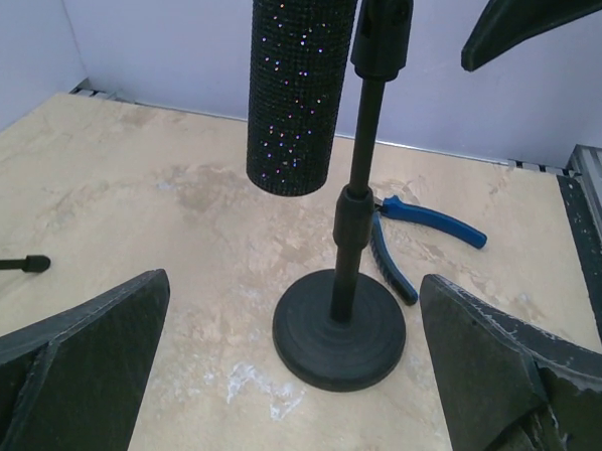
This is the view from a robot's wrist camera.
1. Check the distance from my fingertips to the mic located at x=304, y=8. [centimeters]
9.5
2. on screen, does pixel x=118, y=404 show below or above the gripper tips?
below
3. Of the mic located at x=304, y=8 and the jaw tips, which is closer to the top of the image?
the mic located at x=304, y=8
